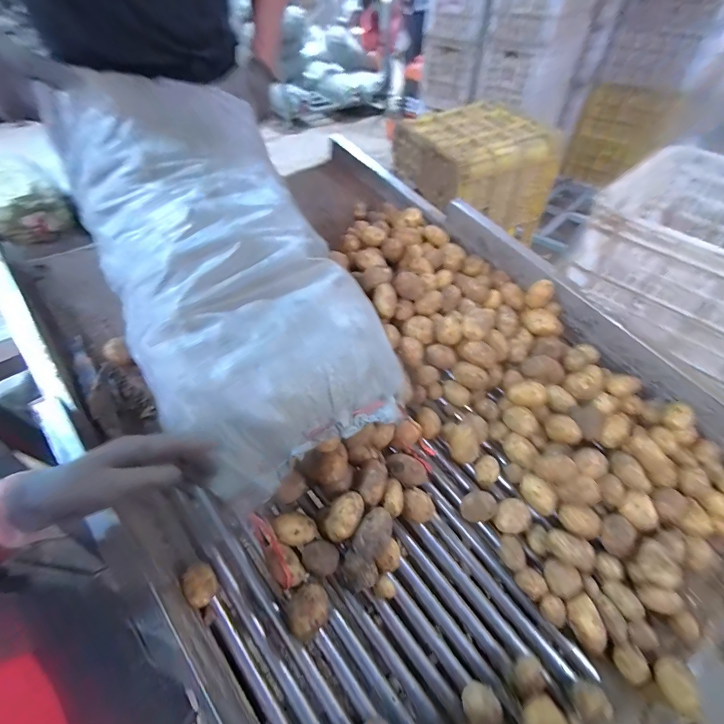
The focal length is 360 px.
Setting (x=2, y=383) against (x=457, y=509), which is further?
(x=2, y=383)

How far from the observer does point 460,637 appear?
47.5 centimetres

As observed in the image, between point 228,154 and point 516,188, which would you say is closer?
point 228,154

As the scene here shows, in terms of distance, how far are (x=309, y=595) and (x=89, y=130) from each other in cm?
70.3

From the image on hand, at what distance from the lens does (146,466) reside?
32.1 centimetres

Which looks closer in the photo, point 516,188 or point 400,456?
point 400,456

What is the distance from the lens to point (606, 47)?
1.989 m

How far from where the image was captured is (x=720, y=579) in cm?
52.9

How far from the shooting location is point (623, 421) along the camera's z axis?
0.576 m

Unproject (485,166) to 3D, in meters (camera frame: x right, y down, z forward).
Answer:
(0.296, -0.467, 0.864)

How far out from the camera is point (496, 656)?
0.452 metres

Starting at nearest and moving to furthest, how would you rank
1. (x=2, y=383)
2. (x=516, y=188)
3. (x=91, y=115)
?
(x=91, y=115), (x=2, y=383), (x=516, y=188)

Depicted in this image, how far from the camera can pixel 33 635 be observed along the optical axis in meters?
0.217

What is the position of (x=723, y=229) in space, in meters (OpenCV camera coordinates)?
(0.713, -0.261, 0.714)

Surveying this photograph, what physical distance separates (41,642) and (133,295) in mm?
376

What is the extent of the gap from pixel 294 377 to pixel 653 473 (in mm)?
551

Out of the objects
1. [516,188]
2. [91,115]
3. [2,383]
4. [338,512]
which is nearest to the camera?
[338,512]

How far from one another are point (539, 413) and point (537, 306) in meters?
0.198

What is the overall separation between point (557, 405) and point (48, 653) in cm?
63.0

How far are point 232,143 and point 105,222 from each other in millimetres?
233

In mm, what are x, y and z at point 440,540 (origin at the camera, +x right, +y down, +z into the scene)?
(117, 265, 539)

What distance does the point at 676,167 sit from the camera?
70.9cm

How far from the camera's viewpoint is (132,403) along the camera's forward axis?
1.832ft
